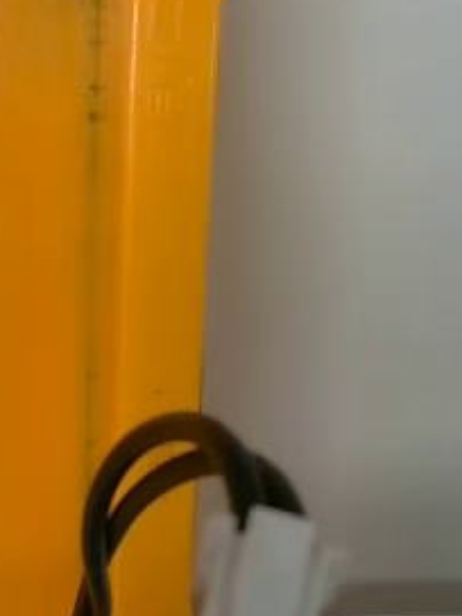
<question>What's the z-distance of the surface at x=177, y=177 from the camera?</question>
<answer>Approximately 16.2 cm</answer>
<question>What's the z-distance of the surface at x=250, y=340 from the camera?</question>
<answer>Approximately 24.0 cm</answer>
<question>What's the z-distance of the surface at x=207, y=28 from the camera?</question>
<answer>Approximately 15.8 cm</answer>
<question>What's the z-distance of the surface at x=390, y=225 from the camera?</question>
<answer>Approximately 24.1 cm</answer>
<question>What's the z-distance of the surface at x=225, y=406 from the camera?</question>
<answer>Approximately 24.2 cm</answer>
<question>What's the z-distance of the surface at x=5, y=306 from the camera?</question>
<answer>Approximately 22.6 cm</answer>
